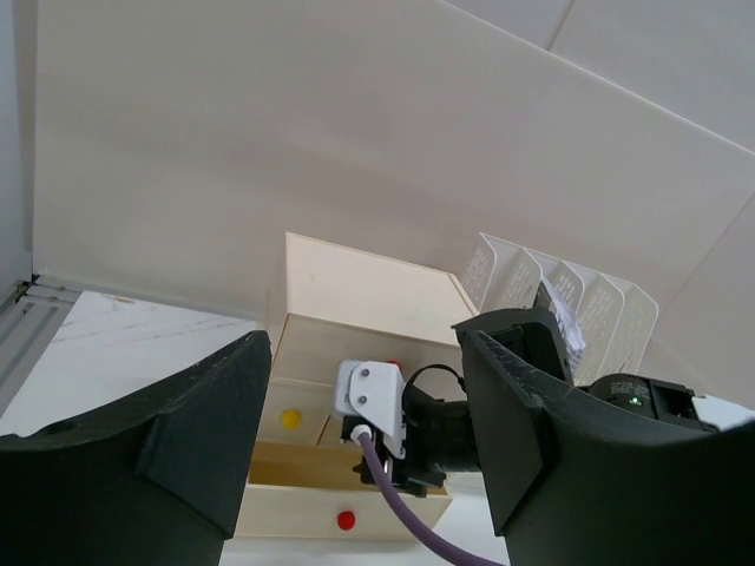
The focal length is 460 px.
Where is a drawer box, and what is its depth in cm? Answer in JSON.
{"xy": [302, 498], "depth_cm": 44.7}
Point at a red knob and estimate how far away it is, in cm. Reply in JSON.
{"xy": [347, 519], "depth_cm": 47.2}
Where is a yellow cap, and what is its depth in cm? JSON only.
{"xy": [291, 418], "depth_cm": 45.6}
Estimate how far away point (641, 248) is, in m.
0.889
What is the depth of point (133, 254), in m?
0.711
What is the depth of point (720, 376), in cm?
86.7
